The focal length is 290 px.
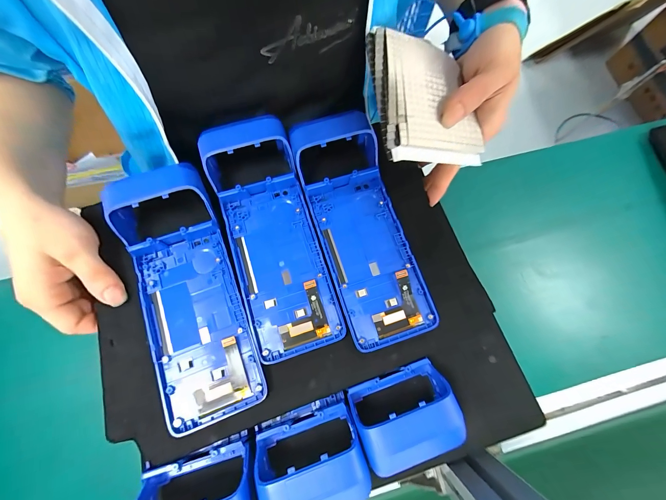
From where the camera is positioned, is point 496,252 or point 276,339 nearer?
point 276,339

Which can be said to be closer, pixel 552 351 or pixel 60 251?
pixel 60 251

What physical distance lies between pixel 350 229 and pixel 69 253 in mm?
246

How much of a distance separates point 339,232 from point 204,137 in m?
0.151

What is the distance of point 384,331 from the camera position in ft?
0.865

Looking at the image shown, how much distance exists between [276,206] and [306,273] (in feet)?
0.245

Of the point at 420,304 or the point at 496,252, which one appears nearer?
the point at 420,304

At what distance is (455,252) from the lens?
1.071ft

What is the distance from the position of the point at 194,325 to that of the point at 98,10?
229 mm

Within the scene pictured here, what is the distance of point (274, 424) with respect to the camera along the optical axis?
25.7 cm

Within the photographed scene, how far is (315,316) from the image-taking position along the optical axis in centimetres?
26.5

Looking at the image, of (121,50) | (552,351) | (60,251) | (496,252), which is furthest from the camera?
(496,252)

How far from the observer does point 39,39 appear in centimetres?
20.3

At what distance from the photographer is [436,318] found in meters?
0.265

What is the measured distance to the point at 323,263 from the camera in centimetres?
27.9

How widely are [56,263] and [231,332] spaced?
15.9 cm

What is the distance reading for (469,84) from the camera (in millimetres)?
235

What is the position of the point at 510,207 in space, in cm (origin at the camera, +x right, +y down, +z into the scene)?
(44.7, -10.7, 72.8)

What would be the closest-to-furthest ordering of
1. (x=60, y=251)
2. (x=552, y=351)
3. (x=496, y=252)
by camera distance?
1. (x=60, y=251)
2. (x=552, y=351)
3. (x=496, y=252)

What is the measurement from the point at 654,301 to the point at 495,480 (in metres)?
0.437

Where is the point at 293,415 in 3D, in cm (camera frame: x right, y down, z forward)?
(-3.5, 14.8, 26.0)

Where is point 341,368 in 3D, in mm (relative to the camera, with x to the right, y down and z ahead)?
(8, 105, 259)

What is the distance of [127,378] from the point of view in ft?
0.830
